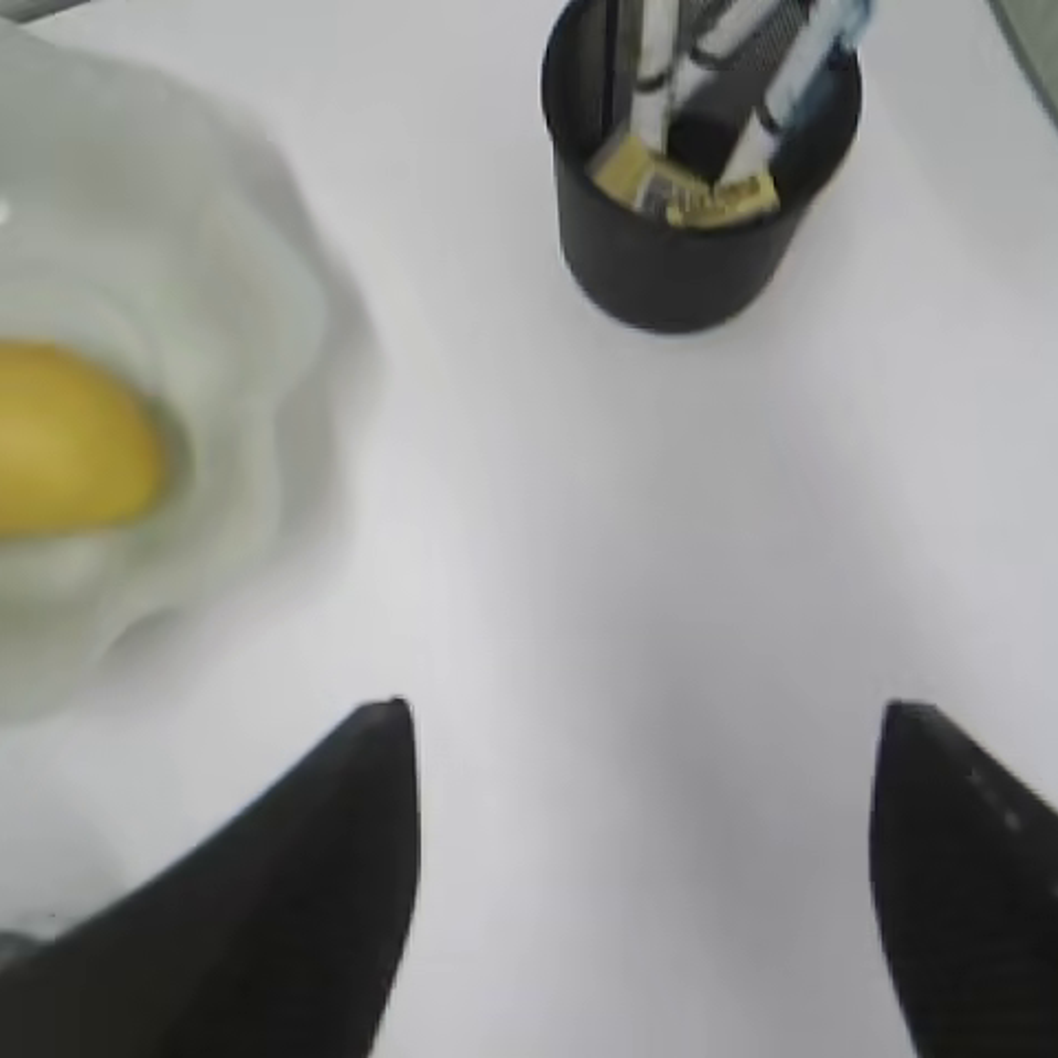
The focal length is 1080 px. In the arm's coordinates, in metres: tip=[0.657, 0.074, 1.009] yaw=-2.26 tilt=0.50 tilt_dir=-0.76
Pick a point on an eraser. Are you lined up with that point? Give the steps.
Eraser: pixel (686, 197)
Where the gripper would land: (599, 690)
Error right in the picture ~ 0.020 m
Error up in the picture ~ 0.132 m
Picture right, in the arm's axes = (cos(yaw), sin(yaw)) = (cos(-2.26), sin(-2.26)) = (-0.636, -0.772)
Picture up, in the arm's axes = (-sin(yaw), cos(yaw)) = (0.772, -0.636)
Move = error right * picture right + error up * picture up = 0.020 * (-0.636, -0.772) + 0.132 * (0.772, -0.636) = (0.089, -0.099) m
New position = tip + move = (0.657, 0.074) + (0.089, -0.099) = (0.746, -0.025) m
Length of the move = sqrt(0.089**2 + (-0.099)**2) = 0.133 m
Lined up (within 0.02 m)? 0.133 >= 0.02, so no
